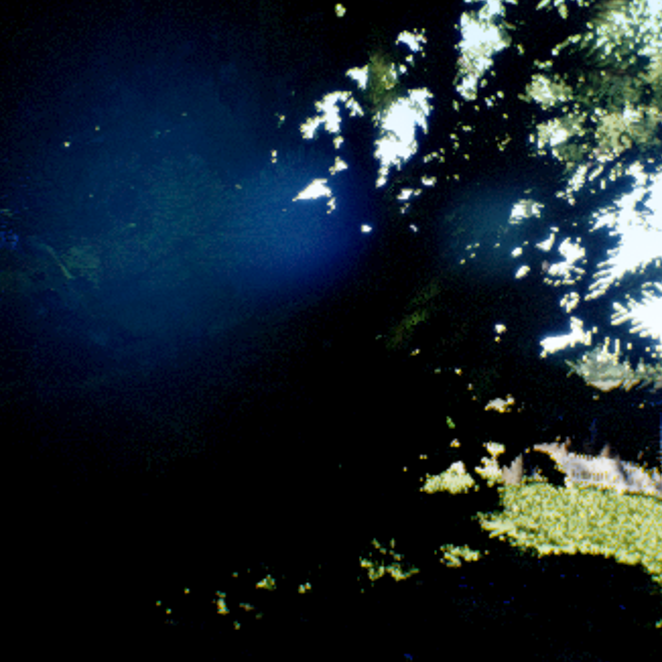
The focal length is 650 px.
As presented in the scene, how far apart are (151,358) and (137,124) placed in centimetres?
146

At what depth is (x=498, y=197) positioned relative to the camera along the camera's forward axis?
4.00 ft

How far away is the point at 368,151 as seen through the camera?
148cm

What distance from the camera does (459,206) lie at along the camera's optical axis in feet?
4.41

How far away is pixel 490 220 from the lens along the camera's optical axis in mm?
1199

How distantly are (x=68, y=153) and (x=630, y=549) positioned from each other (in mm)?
14645

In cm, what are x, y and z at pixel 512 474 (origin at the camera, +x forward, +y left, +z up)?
(2683, -742, -558)

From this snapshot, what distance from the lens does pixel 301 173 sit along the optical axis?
148 centimetres

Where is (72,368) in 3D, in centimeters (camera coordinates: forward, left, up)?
(206, 75, -9)

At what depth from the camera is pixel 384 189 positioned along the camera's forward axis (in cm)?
151

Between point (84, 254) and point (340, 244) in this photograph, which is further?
point (340, 244)

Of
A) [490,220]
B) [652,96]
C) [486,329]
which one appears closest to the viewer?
[486,329]

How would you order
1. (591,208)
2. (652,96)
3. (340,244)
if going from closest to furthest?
(591,208)
(340,244)
(652,96)

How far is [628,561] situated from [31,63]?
13.7 meters

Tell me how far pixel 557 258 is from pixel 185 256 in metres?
0.93

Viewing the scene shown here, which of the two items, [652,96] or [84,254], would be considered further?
[652,96]

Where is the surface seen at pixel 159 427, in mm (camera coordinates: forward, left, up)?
(1954, 469, -248)

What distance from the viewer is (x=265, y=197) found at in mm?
1526

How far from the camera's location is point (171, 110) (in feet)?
8.51

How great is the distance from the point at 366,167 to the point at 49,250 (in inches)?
29.2

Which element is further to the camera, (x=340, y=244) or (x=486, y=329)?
(x=340, y=244)

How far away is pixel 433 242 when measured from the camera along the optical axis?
1370mm

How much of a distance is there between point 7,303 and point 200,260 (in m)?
0.46
